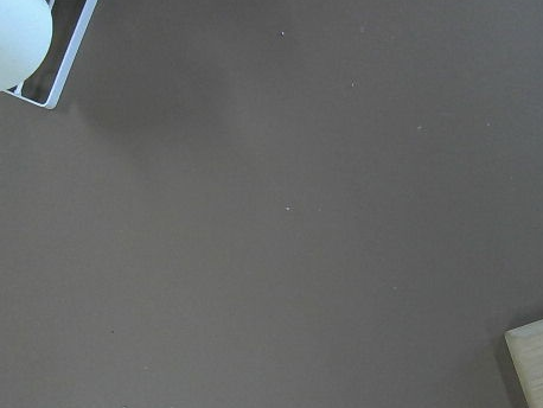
The range from the camera to pixel column 115, row 332 is 43.3 centimeters.
The 3D distance between pixel column 349, row 371 and pixel column 247, row 359 comes to 8.0 centimeters.
In this image, the depth of pixel column 112, row 215 is roughly 43.3 centimeters.
Pixel column 160, row 87 lies at a distance from pixel column 112, row 215 of about 10.7 centimeters.
Judging by eye, pixel column 247, row 359 is 42.8 centimeters from the camera.
